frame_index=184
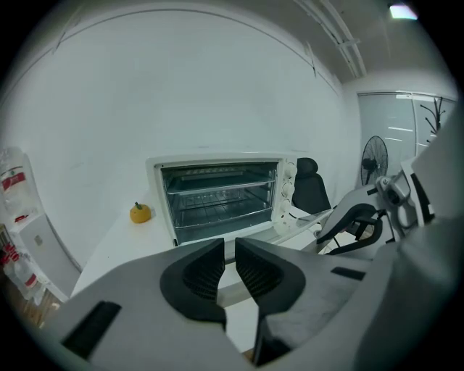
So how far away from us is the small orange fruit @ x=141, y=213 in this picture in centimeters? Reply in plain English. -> The distance between the lens and the small orange fruit @ x=141, y=213 is 39.3 cm.
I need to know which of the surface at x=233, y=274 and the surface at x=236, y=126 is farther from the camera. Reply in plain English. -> Ranking the surface at x=233, y=274 and the surface at x=236, y=126 by depth, the farther comes out as the surface at x=236, y=126.
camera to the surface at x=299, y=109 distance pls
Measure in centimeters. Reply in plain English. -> The surface at x=299, y=109 is at a depth of 74.7 cm.
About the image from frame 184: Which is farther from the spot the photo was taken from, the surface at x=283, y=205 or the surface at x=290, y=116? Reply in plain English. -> Of the surface at x=283, y=205 and the surface at x=290, y=116, the more remote from the camera is the surface at x=290, y=116.
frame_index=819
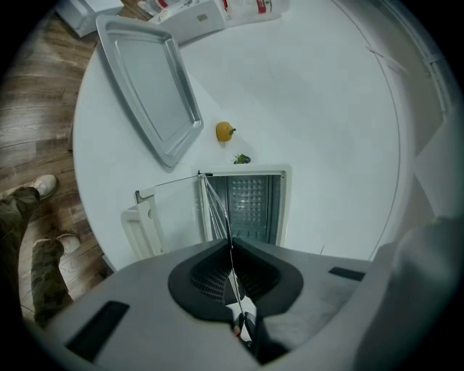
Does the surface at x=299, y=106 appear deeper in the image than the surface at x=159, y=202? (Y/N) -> Y
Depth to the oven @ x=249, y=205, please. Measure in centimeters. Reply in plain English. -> The camera depth at the oven @ x=249, y=205 is 55.3 cm.
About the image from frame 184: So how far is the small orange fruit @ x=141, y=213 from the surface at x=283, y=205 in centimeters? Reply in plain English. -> The distance of the small orange fruit @ x=141, y=213 from the surface at x=283, y=205 is about 57.6 cm.
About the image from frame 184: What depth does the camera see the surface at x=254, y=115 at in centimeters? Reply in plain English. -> The distance from the camera to the surface at x=254, y=115 is 60.9 cm.
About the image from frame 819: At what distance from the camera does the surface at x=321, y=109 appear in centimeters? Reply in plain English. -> The camera sees the surface at x=321, y=109 at a depth of 43.1 cm.
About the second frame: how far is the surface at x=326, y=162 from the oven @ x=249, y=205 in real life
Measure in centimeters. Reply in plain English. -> In the real scene, the oven @ x=249, y=205 and the surface at x=326, y=162 are separated by 50.4 cm, point to point.
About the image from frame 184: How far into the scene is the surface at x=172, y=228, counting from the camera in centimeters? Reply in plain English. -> The surface at x=172, y=228 sits 24.8 cm from the camera.
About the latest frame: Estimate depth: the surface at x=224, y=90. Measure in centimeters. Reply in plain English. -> Measured from the camera, the surface at x=224, y=90 is 52.9 cm away.
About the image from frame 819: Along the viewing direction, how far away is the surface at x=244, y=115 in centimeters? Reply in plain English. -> The z-distance from the camera to the surface at x=244, y=115 is 54.4 cm.
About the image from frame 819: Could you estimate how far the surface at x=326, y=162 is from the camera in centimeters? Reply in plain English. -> The surface at x=326, y=162 sits 49.7 cm from the camera.
